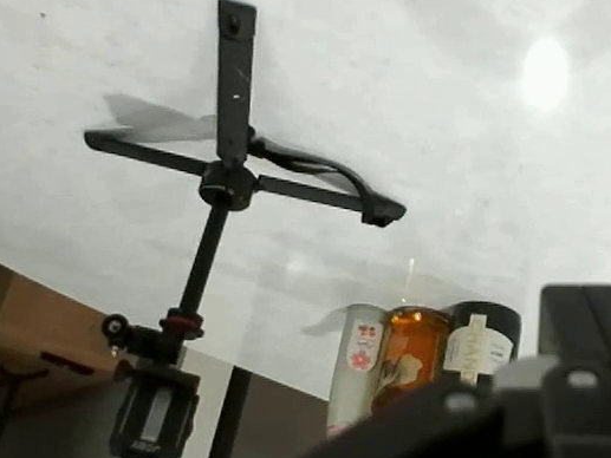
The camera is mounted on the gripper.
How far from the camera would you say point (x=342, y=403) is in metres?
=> In this image, the depth of point (x=342, y=403) is roughly 1.043 m.
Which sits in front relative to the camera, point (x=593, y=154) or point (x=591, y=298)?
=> The nearer to the camera, of point (x=593, y=154) and point (x=591, y=298), is point (x=591, y=298).
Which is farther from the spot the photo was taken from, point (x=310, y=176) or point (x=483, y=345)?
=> Between point (x=310, y=176) and point (x=483, y=345), the one lying at greater depth is point (x=483, y=345).
